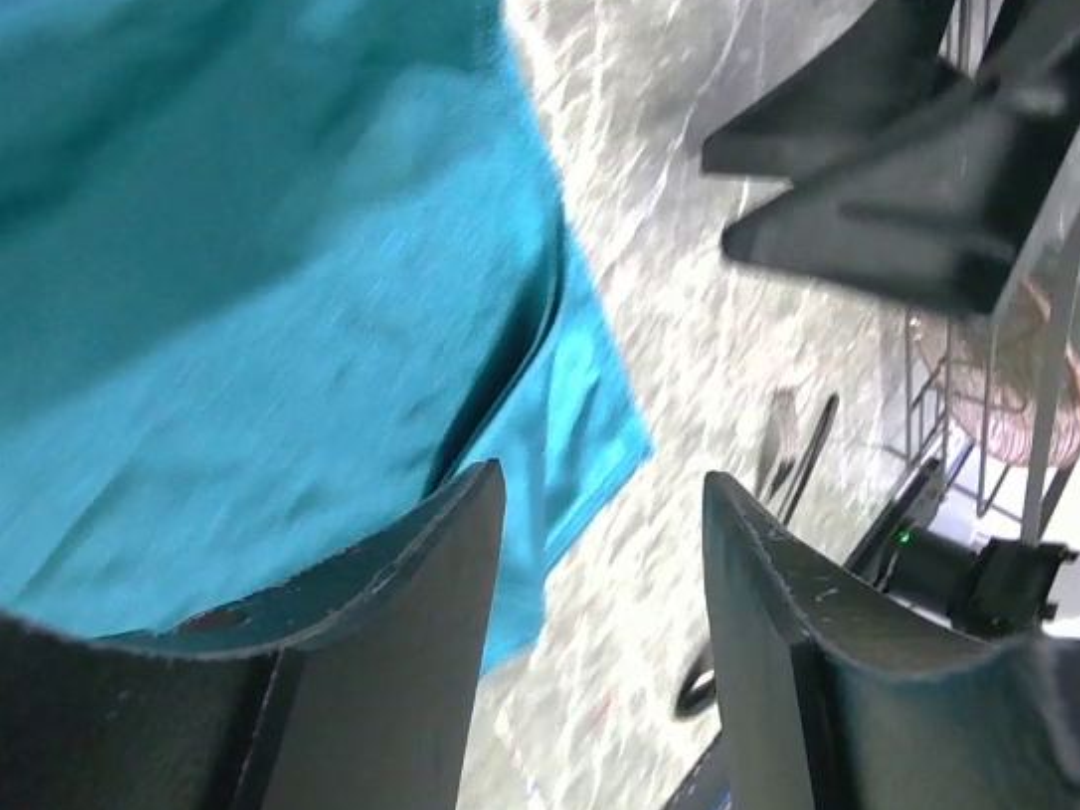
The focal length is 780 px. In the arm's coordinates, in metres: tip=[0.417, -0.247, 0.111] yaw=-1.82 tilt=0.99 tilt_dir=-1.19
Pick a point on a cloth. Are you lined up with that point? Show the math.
Cloth: pixel (297, 293)
Spot straight below the gripper: (333, 376)
Error right in the picture ≈ -0.007 m
Error up in the picture ≈ 0.024 m
Picture right, in the arm's axes = (cos(yaw), sin(yaw)) = (cos(-1.82), sin(-1.82)) = (-0.247, -0.969)
Picture up, in the arm's axes = (-sin(yaw), cos(yaw)) = (0.969, -0.247)
Move = error right * picture right + error up * picture up = -0.007 * (-0.247, -0.969) + 0.024 * (0.969, -0.247) = (0.025, 0.001) m
New position = tip + move = (0.417, -0.247) + (0.025, 0.001) = (0.442, -0.246) m
Length of the move = sqrt(0.025^2 + 0.001^2) = 0.025 m
Lined up (within 0.02 m)? 0.025 >= 0.02, so no
